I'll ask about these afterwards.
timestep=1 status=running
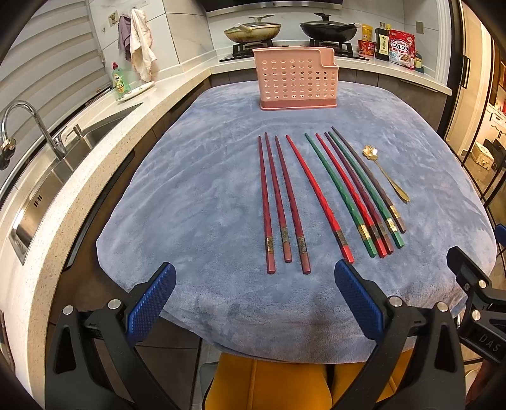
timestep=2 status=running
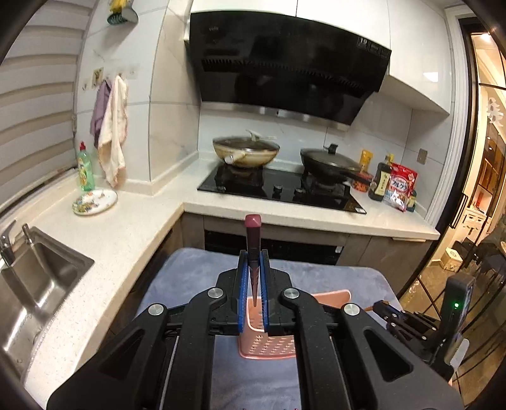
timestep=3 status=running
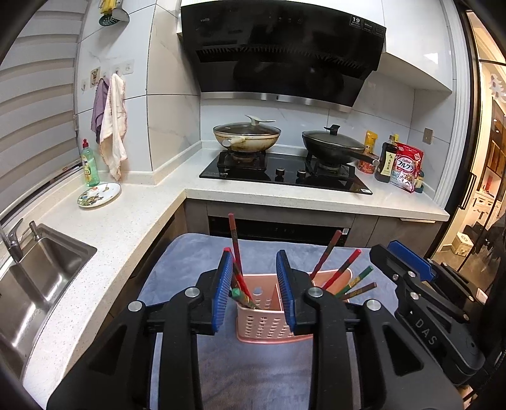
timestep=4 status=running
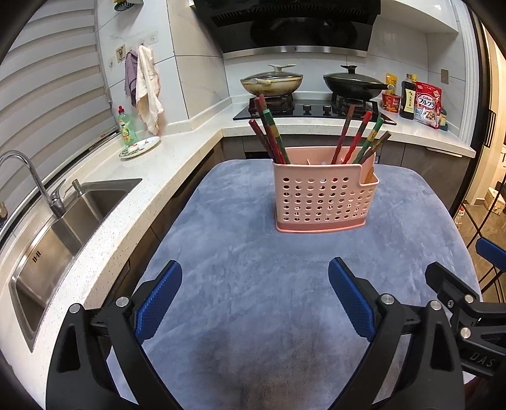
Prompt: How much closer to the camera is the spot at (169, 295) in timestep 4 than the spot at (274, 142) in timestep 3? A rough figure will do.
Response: 0.76 m

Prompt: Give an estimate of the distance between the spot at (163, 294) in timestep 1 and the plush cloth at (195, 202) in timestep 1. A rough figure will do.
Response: approx. 0.17 m

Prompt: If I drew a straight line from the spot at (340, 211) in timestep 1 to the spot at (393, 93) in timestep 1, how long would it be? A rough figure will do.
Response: approx. 0.93 m

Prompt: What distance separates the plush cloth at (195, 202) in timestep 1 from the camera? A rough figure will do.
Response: approx. 0.25 m

